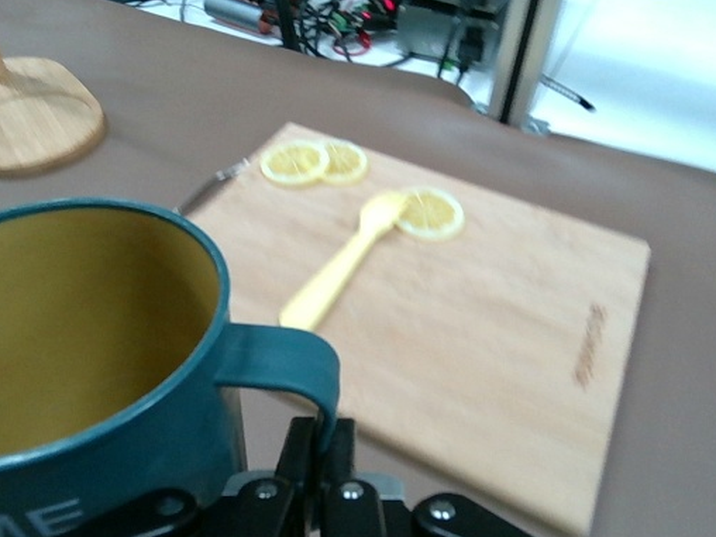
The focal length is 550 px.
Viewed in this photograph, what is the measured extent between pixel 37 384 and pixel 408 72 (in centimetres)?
52.2

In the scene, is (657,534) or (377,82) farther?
(377,82)

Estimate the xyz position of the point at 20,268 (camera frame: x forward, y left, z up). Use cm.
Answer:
(14.6, 9.1, 0.0)

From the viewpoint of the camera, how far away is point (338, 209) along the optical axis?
1.432 feet

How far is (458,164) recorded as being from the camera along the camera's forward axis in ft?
1.61

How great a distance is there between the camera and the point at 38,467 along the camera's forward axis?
9.3cm

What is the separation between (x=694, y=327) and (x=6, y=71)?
68.9cm

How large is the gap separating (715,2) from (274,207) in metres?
0.81

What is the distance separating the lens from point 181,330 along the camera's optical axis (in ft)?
0.54

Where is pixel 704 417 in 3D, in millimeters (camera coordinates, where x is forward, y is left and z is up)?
(342, -218, -94)

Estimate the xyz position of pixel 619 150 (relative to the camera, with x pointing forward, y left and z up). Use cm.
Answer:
(52.4, -25.2, 11.4)

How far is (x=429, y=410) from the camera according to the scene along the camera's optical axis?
32.2 centimetres

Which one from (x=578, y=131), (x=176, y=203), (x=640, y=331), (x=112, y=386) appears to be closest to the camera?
(x=112, y=386)

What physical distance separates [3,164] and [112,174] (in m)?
0.09

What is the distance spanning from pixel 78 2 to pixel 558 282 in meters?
0.73

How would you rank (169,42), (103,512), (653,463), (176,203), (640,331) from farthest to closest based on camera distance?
(169,42)
(176,203)
(640,331)
(653,463)
(103,512)

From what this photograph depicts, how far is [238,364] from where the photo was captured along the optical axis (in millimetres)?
125

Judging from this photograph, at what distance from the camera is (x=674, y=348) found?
1.235 ft

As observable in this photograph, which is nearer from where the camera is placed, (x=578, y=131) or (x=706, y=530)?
(x=706, y=530)

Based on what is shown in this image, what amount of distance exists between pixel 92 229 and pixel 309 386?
76 millimetres

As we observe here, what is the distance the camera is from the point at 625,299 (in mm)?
385

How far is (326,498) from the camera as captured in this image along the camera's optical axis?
11.9 cm

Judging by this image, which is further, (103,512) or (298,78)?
(298,78)
